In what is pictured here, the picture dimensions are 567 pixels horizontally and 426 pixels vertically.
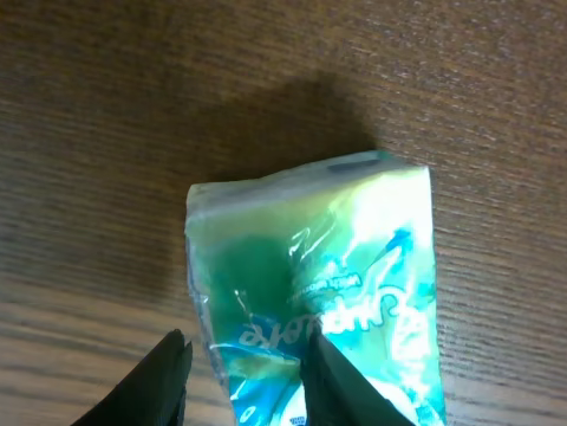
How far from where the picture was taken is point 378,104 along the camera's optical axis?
0.339ft

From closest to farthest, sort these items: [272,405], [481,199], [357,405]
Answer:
[357,405] → [272,405] → [481,199]

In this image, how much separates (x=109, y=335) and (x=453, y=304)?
10.3 centimetres

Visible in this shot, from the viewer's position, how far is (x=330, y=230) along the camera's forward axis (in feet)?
0.271

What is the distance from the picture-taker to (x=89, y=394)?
11.0 cm

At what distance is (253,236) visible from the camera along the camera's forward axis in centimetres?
8.1

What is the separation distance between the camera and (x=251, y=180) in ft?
0.324

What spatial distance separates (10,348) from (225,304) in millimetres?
71

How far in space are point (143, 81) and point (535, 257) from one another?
0.402 ft

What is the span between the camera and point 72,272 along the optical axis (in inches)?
3.97

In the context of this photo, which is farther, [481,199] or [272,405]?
[481,199]

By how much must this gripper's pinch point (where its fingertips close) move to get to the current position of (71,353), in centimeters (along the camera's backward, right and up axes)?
(-1.2, -5.2, -0.7)

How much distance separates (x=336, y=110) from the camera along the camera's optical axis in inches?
4.01

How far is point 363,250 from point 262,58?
53 millimetres

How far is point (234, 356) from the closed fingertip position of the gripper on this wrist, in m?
0.008

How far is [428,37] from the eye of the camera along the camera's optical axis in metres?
0.101

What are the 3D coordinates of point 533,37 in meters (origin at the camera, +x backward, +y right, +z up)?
(-0.106, 0.064, 0.046)

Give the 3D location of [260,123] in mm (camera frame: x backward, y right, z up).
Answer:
(-100, -6, 23)

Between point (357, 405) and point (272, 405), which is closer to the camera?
point (357, 405)

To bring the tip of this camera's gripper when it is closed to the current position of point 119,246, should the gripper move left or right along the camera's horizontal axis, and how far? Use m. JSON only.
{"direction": "left", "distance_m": 0.035}

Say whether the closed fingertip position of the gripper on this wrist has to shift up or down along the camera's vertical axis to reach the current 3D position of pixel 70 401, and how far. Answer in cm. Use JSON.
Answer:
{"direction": "down", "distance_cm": 2.3}

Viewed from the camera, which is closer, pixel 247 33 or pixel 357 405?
pixel 357 405

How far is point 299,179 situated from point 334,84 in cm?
2.8

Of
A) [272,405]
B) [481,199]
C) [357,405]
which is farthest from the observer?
[481,199]

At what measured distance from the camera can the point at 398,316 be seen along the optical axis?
0.090 m

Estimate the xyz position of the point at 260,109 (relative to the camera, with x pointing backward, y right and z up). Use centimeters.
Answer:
(-9.9, -0.6, 2.7)

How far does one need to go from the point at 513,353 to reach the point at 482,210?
50mm
